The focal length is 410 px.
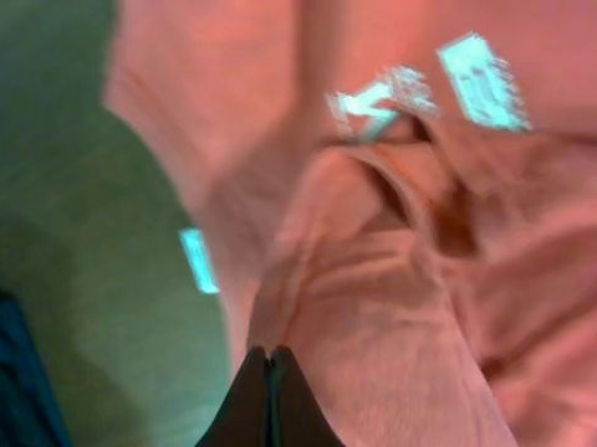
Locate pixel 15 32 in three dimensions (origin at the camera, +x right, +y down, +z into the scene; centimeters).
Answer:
(-16.0, -10.8, 21.7)

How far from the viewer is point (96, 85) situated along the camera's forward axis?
20.7 cm

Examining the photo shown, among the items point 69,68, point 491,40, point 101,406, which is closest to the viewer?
point 491,40

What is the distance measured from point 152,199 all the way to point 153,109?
4.6cm

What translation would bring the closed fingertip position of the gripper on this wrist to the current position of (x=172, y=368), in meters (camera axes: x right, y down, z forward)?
(-0.064, 0.047, 0.126)

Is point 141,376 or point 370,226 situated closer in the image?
point 370,226

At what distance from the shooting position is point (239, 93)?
18.3 centimetres

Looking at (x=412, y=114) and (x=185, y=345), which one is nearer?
(x=412, y=114)

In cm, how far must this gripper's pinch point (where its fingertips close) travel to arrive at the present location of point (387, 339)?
7.9

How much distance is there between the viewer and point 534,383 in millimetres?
162

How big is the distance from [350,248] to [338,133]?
46 mm

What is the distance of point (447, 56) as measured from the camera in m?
0.16

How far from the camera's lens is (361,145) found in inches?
6.39

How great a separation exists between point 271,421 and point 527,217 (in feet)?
0.43

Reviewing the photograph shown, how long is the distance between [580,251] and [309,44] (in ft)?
0.43

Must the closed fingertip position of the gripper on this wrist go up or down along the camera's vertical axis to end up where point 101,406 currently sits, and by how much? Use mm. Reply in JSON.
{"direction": "down", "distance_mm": 79}

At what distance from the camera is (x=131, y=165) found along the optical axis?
20.8 cm

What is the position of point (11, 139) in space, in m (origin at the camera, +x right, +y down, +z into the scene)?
(-0.171, -0.050, 0.229)

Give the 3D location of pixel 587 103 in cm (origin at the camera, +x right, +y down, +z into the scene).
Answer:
(10.3, -4.3, 14.9)

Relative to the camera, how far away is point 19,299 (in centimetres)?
24.7

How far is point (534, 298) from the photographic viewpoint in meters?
0.16

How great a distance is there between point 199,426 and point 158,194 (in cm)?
13.1

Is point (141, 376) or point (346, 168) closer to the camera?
point (346, 168)

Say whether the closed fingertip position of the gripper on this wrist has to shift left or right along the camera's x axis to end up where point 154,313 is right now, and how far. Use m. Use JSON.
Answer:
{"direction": "left", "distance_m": 0.073}

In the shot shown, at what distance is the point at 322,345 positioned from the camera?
15.7cm

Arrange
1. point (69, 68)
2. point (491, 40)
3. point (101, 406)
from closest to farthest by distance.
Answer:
point (491, 40) < point (69, 68) < point (101, 406)

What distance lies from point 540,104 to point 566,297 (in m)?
0.07
